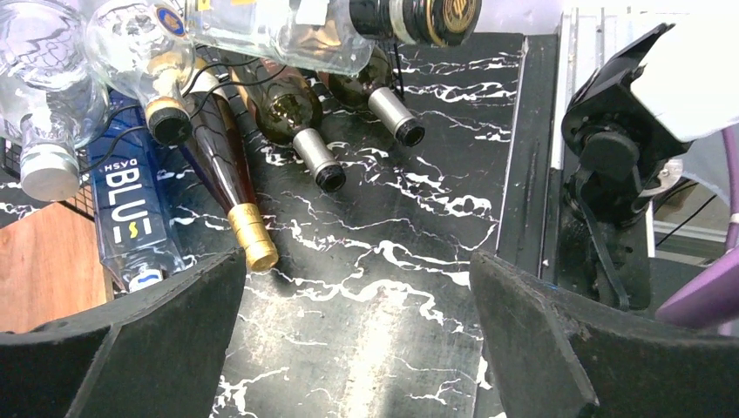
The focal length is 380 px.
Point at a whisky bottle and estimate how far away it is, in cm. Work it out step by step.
Pixel: (283, 104)
Edges: (267, 138), (322, 108)
Apparent span = sqrt((322 - 267)**2 + (138 - 108)**2) = 63 px
Physical span ~ 6.7 cm
Distance from the camera = focal length * physical span / apparent span = 380 * 6.7 / 63 = 40.4 cm
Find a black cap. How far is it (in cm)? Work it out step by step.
Pixel: (329, 178)
Edges: (320, 186), (343, 170)
Apparent span = sqrt((343 - 320)**2 + (186 - 170)**2) = 28 px
Physical span ~ 2.6 cm
Distance from the camera = focal length * physical span / apparent span = 380 * 2.6 / 28 = 35.3 cm
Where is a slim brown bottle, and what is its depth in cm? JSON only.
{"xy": [211, 150], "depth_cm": 39.5}
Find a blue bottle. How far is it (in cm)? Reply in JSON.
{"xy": [137, 239], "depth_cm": 33.1}
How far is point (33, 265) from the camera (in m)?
0.421
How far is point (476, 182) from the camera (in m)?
0.390
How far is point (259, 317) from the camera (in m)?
0.357
